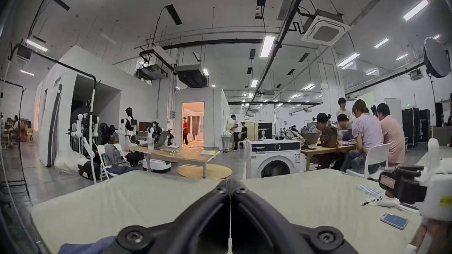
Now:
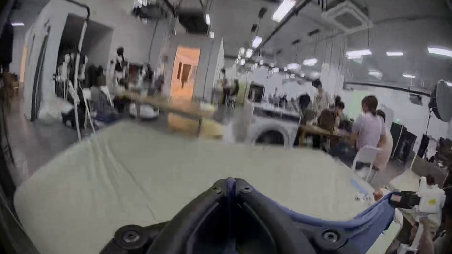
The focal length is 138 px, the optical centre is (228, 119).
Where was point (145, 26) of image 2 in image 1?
[149, 87]
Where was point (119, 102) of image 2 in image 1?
[133, 159]
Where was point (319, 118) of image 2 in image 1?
[321, 137]
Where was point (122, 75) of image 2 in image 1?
[133, 132]
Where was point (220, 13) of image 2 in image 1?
[215, 64]
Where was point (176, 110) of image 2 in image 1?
[182, 159]
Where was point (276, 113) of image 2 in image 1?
[275, 144]
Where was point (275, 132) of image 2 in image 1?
[280, 164]
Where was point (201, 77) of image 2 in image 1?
[209, 126]
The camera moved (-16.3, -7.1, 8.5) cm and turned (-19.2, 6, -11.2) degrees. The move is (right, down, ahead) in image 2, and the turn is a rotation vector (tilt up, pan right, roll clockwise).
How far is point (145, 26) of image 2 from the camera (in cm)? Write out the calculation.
Same point in image 1: (149, 87)
Lens distortion: too large to triangulate
Depth by eye ≈ 401.5 cm
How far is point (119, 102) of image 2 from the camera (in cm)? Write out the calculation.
Same point in image 1: (133, 159)
Lens distortion: too large to triangulate
Depth by eye ≈ 248.1 cm
